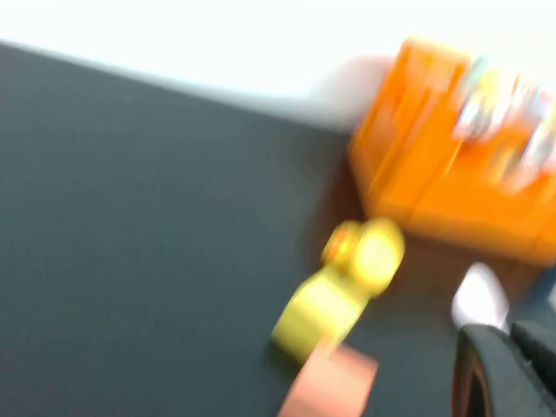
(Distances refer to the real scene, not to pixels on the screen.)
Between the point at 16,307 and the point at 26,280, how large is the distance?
0.020 m

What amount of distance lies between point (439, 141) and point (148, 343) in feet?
0.882

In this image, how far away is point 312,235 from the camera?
44.6 centimetres

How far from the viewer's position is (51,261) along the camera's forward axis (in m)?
0.357

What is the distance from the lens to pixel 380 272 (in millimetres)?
402

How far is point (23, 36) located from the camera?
53.6cm

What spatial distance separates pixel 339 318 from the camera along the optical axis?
0.343 m

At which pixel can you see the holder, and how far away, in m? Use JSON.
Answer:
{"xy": [471, 180], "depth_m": 0.485}

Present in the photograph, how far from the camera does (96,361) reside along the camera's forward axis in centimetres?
31.6

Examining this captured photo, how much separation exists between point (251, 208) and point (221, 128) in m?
0.108

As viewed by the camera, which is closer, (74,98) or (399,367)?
(399,367)

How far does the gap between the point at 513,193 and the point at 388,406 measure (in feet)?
0.804

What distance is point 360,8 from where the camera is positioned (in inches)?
22.55

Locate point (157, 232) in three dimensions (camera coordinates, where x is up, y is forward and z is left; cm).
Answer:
(-1.6, 40.1, 8.3)

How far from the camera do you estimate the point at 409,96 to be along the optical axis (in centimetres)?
49.2

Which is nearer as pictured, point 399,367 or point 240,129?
point 399,367

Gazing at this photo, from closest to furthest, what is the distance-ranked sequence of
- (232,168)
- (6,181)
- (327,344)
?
1. (327,344)
2. (6,181)
3. (232,168)

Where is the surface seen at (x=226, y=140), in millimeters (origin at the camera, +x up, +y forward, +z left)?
(60, 514, 45)
